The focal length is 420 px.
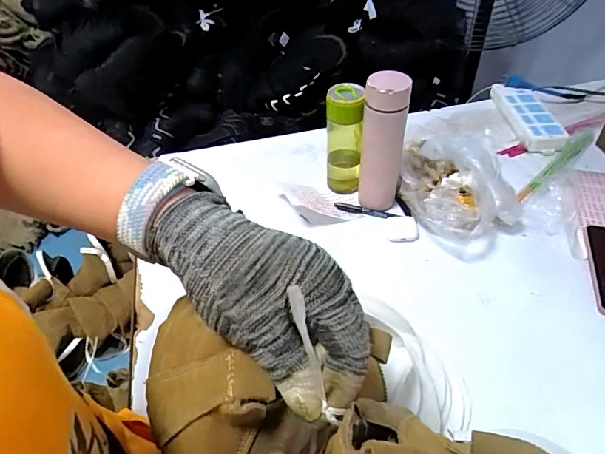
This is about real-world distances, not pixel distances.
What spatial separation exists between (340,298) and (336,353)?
3.0 cm

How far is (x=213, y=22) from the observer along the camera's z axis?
65.86 inches

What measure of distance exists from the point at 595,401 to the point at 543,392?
63 millimetres

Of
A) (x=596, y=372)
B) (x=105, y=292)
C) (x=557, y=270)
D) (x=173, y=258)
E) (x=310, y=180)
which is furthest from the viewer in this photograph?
(x=105, y=292)

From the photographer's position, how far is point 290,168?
87.6cm

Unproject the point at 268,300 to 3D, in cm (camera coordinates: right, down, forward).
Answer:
(-1.8, 3.8, 21.7)

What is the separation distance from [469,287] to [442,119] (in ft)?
1.586

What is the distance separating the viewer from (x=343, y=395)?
225 millimetres

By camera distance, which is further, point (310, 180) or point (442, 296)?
point (310, 180)

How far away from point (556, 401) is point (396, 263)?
0.285 metres

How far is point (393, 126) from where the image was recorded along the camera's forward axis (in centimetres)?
62.9

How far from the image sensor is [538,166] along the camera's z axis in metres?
0.874

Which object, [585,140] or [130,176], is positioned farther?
[585,140]

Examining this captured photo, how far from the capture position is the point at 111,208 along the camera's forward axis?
256 millimetres

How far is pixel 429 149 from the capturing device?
75.8cm

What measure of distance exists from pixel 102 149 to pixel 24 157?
0.049 meters

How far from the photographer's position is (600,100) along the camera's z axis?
100.1 centimetres

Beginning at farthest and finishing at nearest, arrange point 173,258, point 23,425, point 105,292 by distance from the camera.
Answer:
point 105,292
point 173,258
point 23,425

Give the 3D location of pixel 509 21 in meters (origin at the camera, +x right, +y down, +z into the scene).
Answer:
(0.599, -0.593, 1.222)

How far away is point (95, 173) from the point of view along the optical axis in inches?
10.05

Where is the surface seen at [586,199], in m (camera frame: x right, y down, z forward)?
(0.494, -0.048, 0.735)

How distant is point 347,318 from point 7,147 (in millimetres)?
237

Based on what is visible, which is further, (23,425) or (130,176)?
(130,176)
